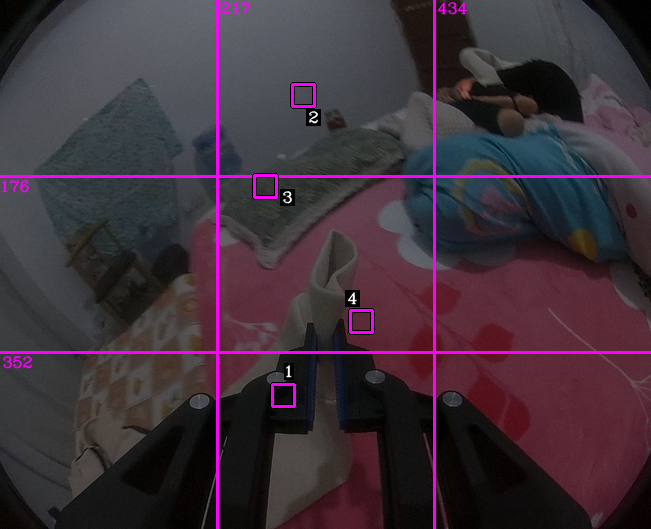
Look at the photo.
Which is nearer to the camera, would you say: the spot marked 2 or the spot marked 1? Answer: the spot marked 1
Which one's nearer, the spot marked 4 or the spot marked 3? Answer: the spot marked 4
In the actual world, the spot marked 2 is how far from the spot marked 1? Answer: 2102 millimeters
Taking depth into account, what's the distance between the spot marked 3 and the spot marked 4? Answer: 366 millimeters
